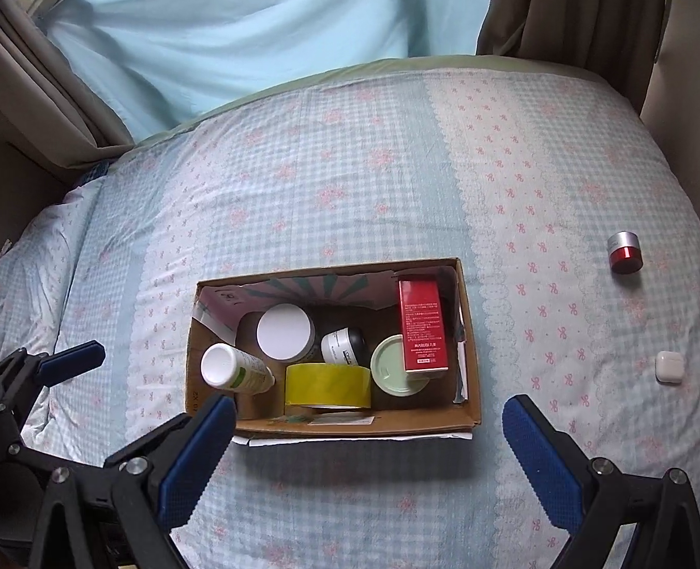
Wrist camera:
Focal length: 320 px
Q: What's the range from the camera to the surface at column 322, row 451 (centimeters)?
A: 36 cm
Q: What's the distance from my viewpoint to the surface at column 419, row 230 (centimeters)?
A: 44 cm
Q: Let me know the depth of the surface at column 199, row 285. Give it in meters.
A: 0.38 m
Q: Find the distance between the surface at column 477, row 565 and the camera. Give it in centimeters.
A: 25 cm
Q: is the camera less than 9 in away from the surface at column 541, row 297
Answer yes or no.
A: no
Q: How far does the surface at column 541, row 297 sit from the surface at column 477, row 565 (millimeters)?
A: 360 mm
